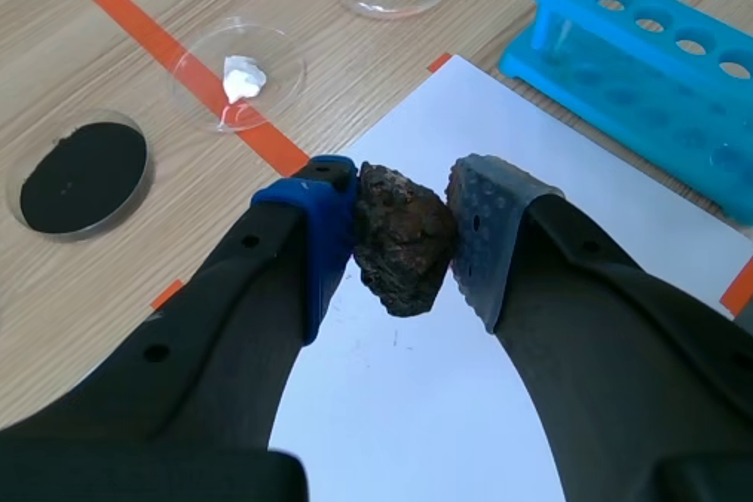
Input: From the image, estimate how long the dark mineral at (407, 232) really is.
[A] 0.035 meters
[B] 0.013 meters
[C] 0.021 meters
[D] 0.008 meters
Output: A
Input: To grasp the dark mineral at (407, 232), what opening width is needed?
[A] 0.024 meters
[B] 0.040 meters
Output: A
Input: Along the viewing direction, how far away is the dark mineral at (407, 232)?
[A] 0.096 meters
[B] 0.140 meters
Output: B
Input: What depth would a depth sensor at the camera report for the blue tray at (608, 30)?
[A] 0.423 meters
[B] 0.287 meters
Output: B
